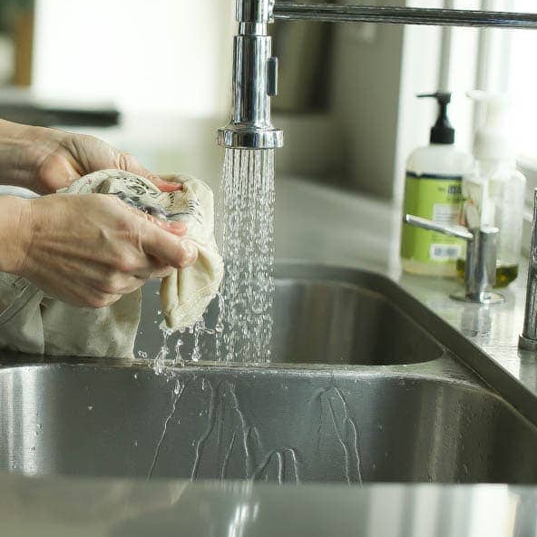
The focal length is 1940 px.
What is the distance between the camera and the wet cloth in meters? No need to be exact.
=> 1.5 meters
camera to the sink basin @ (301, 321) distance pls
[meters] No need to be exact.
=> 1.9 meters
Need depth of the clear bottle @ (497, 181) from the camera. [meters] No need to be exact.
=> 1.8 meters
